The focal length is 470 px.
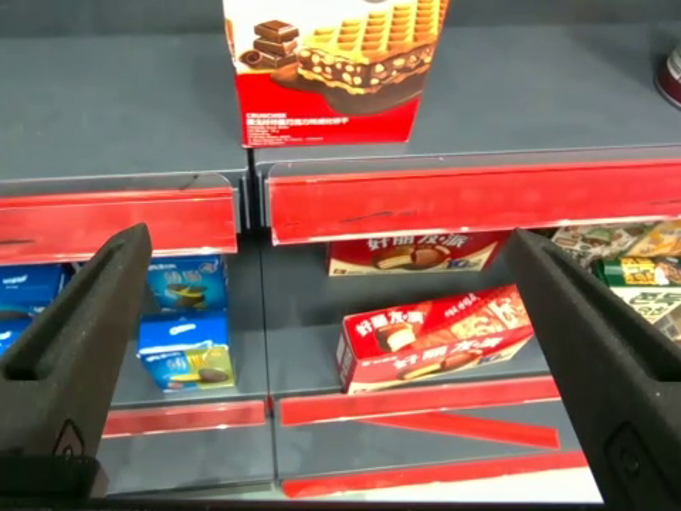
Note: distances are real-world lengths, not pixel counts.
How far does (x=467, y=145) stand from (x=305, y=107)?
98mm

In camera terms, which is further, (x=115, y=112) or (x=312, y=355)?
(x=312, y=355)

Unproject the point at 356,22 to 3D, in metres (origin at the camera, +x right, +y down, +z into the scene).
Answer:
(0.007, -0.103, 0.205)

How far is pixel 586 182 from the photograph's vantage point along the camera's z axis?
27.9 centimetres

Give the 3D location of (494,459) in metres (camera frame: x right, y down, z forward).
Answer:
(0.285, 0.383, 0.893)

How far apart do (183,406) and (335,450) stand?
1.262ft

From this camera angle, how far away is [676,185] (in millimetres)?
291

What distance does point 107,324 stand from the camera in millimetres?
90

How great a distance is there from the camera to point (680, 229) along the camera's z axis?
0.648 metres

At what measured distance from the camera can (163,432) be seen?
0.562 meters

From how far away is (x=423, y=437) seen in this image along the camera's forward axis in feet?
2.895

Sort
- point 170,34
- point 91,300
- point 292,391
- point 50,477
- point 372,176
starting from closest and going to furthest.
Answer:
point 50,477 < point 91,300 < point 372,176 < point 170,34 < point 292,391

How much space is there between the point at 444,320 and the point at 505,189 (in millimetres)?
289

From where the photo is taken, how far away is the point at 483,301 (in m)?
0.555

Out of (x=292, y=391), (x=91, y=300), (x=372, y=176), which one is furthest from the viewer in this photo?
(x=292, y=391)

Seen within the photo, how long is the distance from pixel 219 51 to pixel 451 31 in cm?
16.8

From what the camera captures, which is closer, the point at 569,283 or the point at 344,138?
the point at 569,283

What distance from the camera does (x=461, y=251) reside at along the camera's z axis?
2.215ft

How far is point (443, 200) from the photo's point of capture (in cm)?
27.0

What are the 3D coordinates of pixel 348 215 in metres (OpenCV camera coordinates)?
(0.003, -0.023, 0.264)

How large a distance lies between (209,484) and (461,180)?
774mm

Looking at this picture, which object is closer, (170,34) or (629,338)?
(629,338)

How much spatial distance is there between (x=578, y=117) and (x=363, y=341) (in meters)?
0.310
